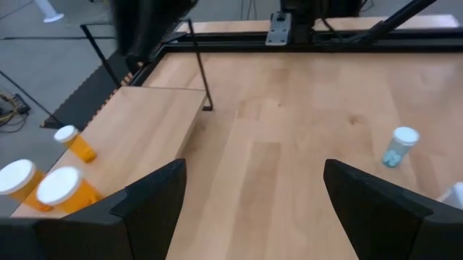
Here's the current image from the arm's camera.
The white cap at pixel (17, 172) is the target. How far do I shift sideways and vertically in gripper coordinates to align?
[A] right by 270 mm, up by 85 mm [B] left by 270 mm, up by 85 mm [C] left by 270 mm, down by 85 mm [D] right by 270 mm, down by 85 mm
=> C
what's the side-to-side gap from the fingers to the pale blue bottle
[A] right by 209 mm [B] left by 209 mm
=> A
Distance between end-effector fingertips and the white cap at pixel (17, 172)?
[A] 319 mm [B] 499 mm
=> A
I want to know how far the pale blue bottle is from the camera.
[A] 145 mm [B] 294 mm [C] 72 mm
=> B
